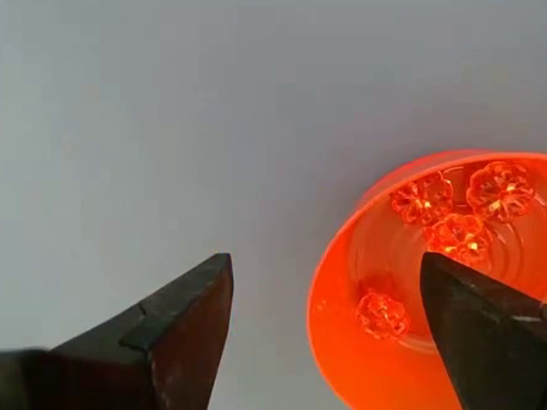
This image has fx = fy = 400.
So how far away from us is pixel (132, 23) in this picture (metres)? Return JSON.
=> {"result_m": 0.159}
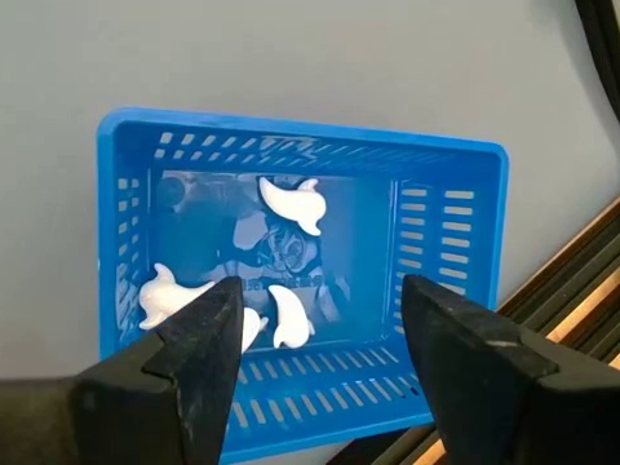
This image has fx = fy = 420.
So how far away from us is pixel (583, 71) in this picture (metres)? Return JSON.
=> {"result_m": 0.269}
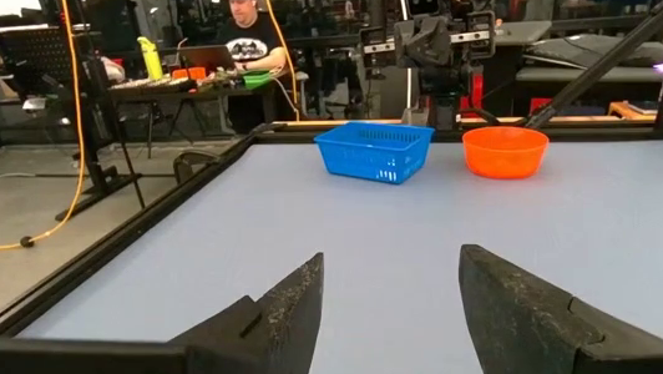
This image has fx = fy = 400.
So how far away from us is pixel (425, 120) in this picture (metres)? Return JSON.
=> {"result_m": 0.773}
